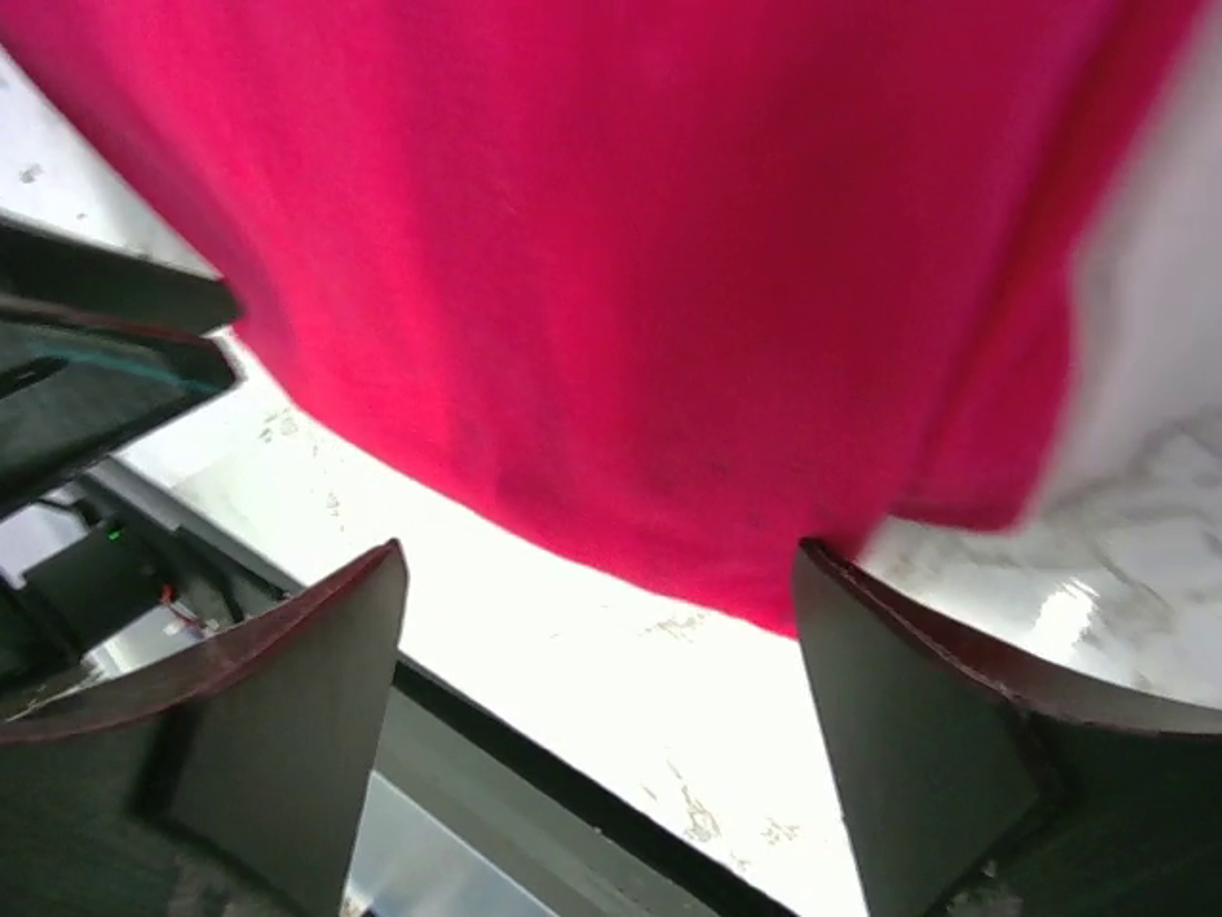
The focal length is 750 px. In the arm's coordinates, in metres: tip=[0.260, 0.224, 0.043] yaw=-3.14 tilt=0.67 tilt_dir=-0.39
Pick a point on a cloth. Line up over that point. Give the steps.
Cloth: at (690, 285)
Where the gripper would land: (672, 493)
Gap right in the image ~ 0.004 m
Gap up in the image ~ 0.052 m
Image right, in the arm's axes = (cos(yaw), sin(yaw)) = (cos(-3.14), sin(-3.14)) = (-1.000, -0.002)
Image up, in the arm's axes = (-sin(yaw), cos(yaw)) = (0.002, -1.000)
Move = gap right * image right + gap up * image up = 0.004 * (-1.000, -0.002) + 0.052 * (0.002, -1.000) = (-0.004, -0.052) m
Target = tip + move = (0.260, 0.224) + (-0.004, -0.052) = (0.256, 0.172) m
Length of the move = sqrt((-0.004)**2 + (-0.052)**2) = 0.052 m
Lined up before the move (within 0.02 m)? 0.052 >= 0.02, so no
